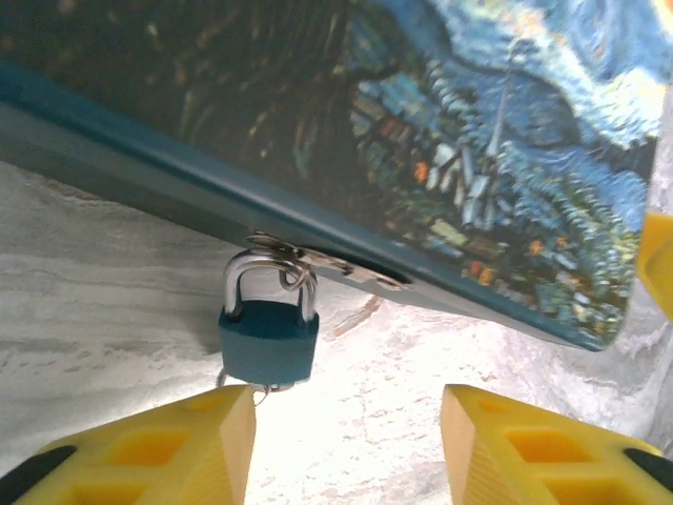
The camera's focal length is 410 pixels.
How far does the point at (571, 351) lie from the point of view of this shot? Answer in a sentence. Answer: In camera coordinates, the point at (571, 351) has a depth of 10.2 inches.
What is the distance between the point at (439, 359) and the point at (595, 456), measured point to point? Answer in a sentence. Answer: The vector from the point at (439, 359) to the point at (595, 456) has a length of 4.8 inches.
Of the point at (595, 456) and the point at (439, 359), is the latter farther from the camera? Reply YES or NO. Answer: YES
Give me the range from the camera to the point at (85, 367). Answer in a sentence. Answer: From where the picture was taken, the point at (85, 367) is about 4.0 inches away.
What's the distance from my viewpoint to the point at (314, 486)? Answer in a sentence. Answer: The point at (314, 486) lies at roughly 5.7 inches from the camera.
Which is farther from the spot the photo was taken from, the point at (37, 247) or the point at (596, 457)? Answer in a sentence. Answer: Of the point at (37, 247) and the point at (596, 457), the one sitting further away is the point at (37, 247).
